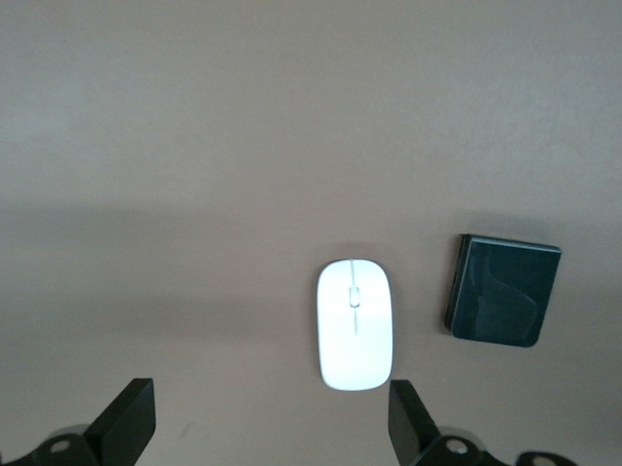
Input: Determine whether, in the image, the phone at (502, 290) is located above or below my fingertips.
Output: above
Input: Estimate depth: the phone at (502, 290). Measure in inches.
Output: 12.5 inches
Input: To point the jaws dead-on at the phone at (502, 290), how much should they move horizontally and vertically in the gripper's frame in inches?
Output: 6.8 inches right, then 0.7 inches up
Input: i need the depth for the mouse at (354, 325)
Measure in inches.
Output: 12.3 inches
